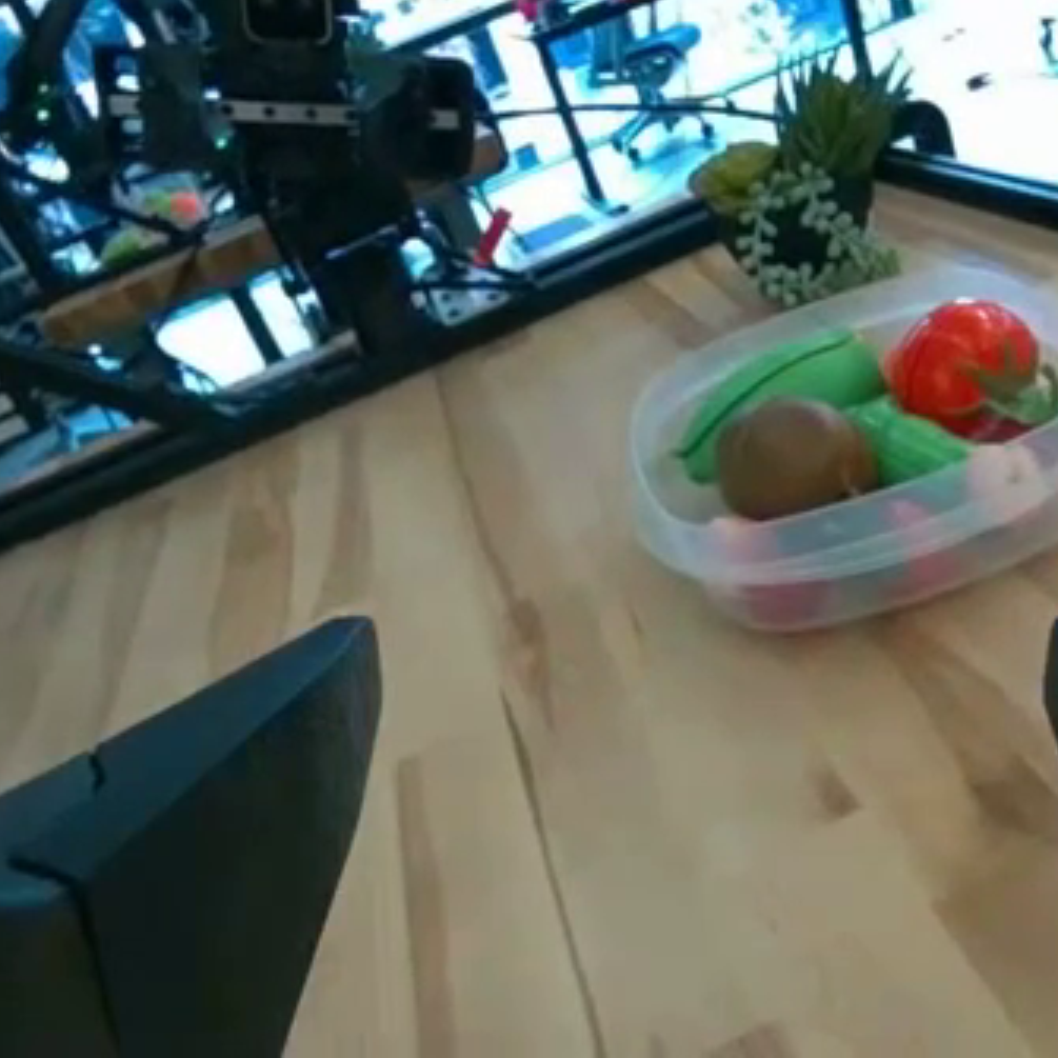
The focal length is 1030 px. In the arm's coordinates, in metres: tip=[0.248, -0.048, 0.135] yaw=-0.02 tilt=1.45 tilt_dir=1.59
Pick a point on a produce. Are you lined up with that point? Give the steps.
Produce: at (882, 415)
Going straight down, the gripper lands: below the image
Offset right in the image ≈ 0.044 m
Offset up in the image ≈ 0.259 m
Image right, in the arm's axes = (cos(yaw), sin(yaw)) = (cos(-0.02), sin(-0.02)) = (1.000, -0.020)
Image up, in the arm's axes = (-sin(yaw), cos(yaw)) = (0.020, 1.000)
Move = offset right × image right + offset up × image up = 0.044 × (1.000, -0.020) + 0.259 × (0.020, 1.000) = (0.049, 0.258) m
Goal = tip + move = (0.248, -0.048) + (0.049, 0.258) = (0.297, 0.210) m
Length of the move = √(0.049² + 0.258²) = 0.263 m
Lined up (within 0.02 m)? 0.263 ≥ 0.02, so no
